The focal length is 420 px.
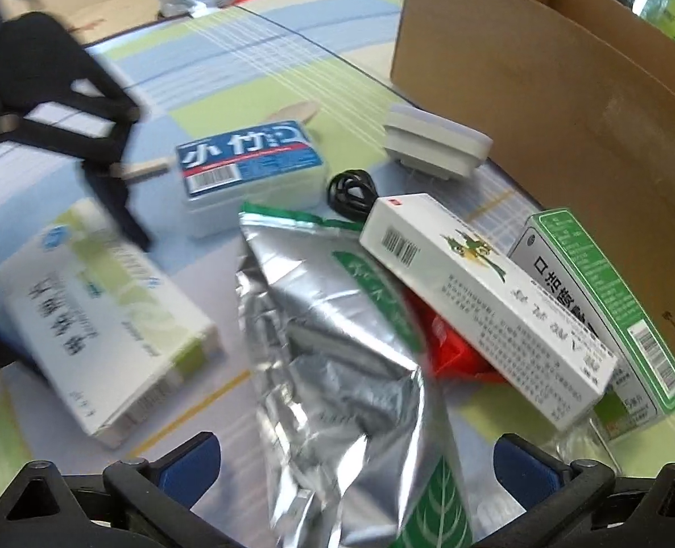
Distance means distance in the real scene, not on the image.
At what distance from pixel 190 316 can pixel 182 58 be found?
0.312 meters

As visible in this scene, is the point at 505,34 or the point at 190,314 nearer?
the point at 190,314

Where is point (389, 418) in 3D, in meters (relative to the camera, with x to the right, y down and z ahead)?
(0.018, 0.049, 0.139)

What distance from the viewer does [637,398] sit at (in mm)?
148

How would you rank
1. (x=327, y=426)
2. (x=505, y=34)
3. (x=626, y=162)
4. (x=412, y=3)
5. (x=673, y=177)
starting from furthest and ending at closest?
(x=412, y=3) → (x=505, y=34) → (x=626, y=162) → (x=673, y=177) → (x=327, y=426)

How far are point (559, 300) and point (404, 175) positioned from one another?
137mm

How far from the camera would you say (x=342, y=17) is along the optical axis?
43.5 centimetres

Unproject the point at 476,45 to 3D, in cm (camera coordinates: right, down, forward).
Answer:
(9.0, -15.9, 24.9)

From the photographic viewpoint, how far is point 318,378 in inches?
6.09

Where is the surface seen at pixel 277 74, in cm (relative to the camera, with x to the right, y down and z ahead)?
(-5.3, -17.8, 34.5)

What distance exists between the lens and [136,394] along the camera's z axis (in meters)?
0.151

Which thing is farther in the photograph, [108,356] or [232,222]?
[232,222]

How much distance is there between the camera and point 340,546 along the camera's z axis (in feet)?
0.368

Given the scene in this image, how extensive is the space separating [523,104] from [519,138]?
0.026 meters

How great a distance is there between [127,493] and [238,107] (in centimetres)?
30.0

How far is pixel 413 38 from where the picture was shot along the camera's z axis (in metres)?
0.294

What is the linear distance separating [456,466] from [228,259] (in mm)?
153

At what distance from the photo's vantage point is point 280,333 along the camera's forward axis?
16.4cm

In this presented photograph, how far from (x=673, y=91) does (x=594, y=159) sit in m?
0.211

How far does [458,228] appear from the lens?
193mm

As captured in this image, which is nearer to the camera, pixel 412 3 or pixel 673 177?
pixel 673 177

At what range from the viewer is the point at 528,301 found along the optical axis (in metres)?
0.163

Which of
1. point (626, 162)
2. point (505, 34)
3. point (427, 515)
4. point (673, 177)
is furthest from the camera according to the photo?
point (505, 34)
